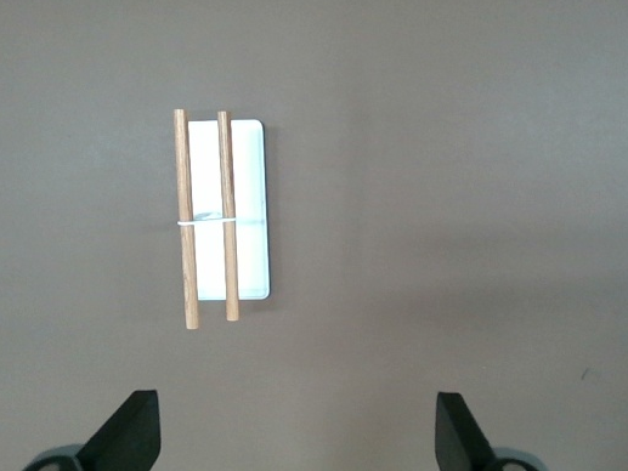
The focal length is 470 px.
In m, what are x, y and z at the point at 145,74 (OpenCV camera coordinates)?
(-0.223, -0.213, 0.631)

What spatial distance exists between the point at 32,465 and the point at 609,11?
0.76m

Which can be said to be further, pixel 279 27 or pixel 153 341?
pixel 153 341

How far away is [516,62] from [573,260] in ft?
0.92

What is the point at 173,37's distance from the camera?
625 mm

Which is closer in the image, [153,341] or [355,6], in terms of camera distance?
[355,6]

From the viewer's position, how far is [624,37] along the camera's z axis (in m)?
0.61

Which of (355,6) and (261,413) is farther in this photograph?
(261,413)

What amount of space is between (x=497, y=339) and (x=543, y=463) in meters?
0.20

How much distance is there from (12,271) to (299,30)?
51.3 cm

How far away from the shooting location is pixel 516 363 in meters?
0.65

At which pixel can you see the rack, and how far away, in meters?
[226, 220], 0.553 meters

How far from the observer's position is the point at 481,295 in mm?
646

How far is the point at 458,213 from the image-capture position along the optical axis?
63.6 centimetres

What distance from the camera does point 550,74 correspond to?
616 millimetres

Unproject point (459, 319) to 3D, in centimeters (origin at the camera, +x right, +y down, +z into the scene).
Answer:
(20.4, 11.8, 65.0)

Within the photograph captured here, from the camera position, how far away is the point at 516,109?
0.62 m

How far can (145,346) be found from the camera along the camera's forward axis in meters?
0.67
